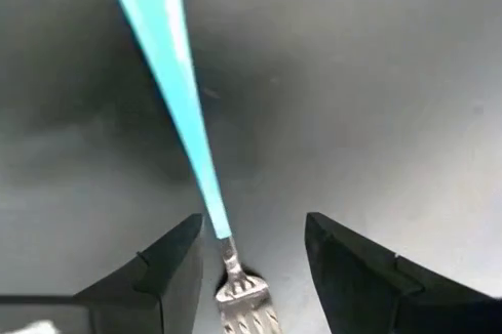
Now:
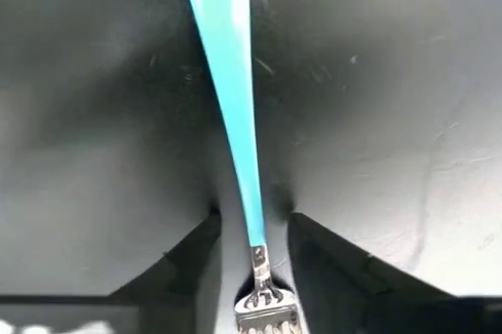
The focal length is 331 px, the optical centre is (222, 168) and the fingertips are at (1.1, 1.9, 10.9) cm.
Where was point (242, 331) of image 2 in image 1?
[224, 316]
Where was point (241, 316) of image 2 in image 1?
[222, 303]
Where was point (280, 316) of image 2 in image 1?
[255, 300]
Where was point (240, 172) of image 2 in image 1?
[200, 178]
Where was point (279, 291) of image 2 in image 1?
[252, 279]
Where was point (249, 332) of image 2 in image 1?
[230, 316]
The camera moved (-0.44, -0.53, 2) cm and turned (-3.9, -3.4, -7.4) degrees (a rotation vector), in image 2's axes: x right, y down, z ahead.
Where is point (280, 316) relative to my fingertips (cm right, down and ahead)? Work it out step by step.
Match in image 1: (255, 300)
Lens distortion: small
Corrected for the turn = (255, 300) rotated by (3.9, 3.4, 7.4) degrees = (258, 280)
Disparity in y = 280 - 316 = -36 px
Pixels from centre = 280 - 168 = 112 px
Depth = (focal length * move down - pixels from centre * move ahead) / disparity = (331 * (-0.53) - 112 * 2) / (-36) = (-175.43 - 224) / (-36) = -399.43 / (-36) = 11.1 cm
Right of the camera = (x - centre x) * depth / focal length = (280 - 222) * 11.1 / 331 = 1.9 cm
Down from the camera = (y - centre y) * depth / focal length = (316 - 168) * 11.1 / 331 = 5.0 cm
From the fingertips = (right, down, depth) - fingertips = (1.9, 5.0, 11.1) - (1.1, 1.9, 10.9) = (0.8, 3.1, 0.2) cm
Would closing now pinch that exact spot? no
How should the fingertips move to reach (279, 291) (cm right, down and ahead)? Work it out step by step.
Match in image 1: (252, 279)
Lens distortion: small
Corrected for the turn = (252, 279) rotated by (3.9, 3.4, 7.4) degrees = (258, 259)
Disparity in y = 259 - 291 = -32 px
Pixels from centre = 259 - 168 = 91 px
Depth = (focal length * move down - pixels from centre * move ahead) / disparity = (331 * (-0.53) - 91 * 2) / (-32) = (-175.43 - 182) / (-32) = -357.43 / (-32) = 11.2 cm
Right of the camera = (x - centre x) * depth / focal length = (279 - 222) * 11.2 / 331 = 1.9 cm
Down from the camera = (y - centre y) * depth / focal length = (291 - 168) * 11.2 / 331 = 4.2 cm
From the fingertips = (right, down, depth) - fingertips = (1.9, 4.2, 11.2) - (1.1, 1.9, 10.9) = (0.8, 2.3, 0.3) cm
Would closing now pinch that exact spot? no
